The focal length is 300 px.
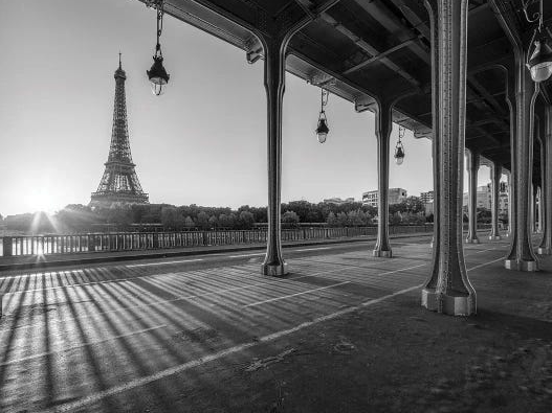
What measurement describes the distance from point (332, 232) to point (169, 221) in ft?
117

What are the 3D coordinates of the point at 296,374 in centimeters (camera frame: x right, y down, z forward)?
(20, 162, 292)

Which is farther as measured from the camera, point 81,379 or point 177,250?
point 177,250

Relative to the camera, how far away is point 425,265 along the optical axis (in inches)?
416

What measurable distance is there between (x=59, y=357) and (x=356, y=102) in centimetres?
1405

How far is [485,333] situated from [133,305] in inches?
219

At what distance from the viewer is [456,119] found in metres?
5.27

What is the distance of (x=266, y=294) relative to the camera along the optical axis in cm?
630

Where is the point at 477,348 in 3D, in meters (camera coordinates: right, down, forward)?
(2.34, 1.66, 3.55)

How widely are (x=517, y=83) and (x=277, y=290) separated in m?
9.79

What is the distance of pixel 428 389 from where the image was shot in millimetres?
2658

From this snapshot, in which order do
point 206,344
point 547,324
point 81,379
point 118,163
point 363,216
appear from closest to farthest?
point 81,379, point 206,344, point 547,324, point 118,163, point 363,216

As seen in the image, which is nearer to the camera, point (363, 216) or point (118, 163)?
point (118, 163)

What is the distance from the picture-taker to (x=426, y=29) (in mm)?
9302

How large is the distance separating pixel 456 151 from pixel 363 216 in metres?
64.6

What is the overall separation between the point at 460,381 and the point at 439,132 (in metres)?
4.10

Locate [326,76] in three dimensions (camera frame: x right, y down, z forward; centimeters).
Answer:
(195, -506, 1183)

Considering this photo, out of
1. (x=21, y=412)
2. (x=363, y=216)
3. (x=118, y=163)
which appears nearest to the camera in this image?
(x=21, y=412)

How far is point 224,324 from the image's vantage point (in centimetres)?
442

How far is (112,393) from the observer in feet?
8.57

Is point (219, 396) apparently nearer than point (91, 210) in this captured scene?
Yes

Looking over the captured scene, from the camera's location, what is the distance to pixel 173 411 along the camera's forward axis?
2355 mm

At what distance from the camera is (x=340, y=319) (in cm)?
462
